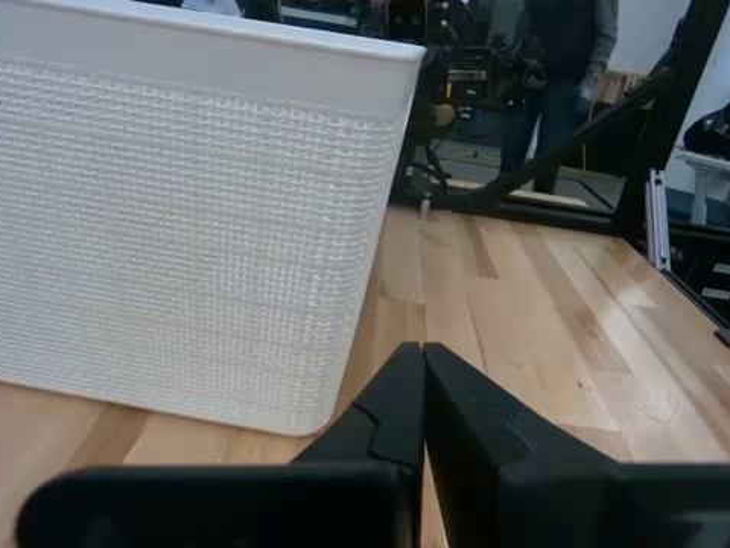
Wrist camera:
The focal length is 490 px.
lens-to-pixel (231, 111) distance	23 centimetres.
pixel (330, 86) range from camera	22 centimetres.
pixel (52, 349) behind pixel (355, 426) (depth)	24 centimetres.
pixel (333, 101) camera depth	22 centimetres.
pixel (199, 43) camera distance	21 centimetres.
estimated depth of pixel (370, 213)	25 centimetres.
